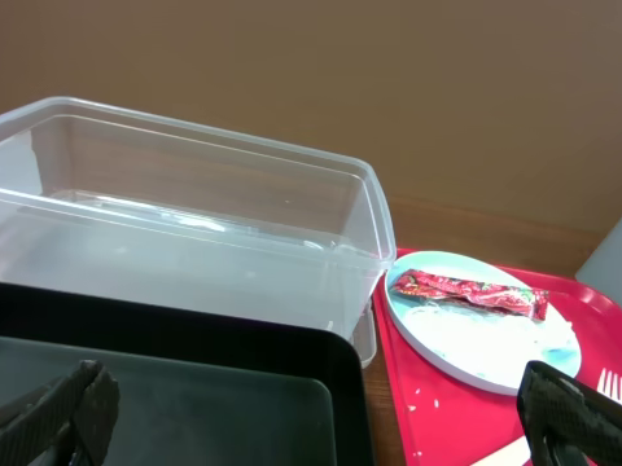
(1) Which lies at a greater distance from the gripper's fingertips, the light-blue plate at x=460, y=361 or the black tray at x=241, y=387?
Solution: the light-blue plate
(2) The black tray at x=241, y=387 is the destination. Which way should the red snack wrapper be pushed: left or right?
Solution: left
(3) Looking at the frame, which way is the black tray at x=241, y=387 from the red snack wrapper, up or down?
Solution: down
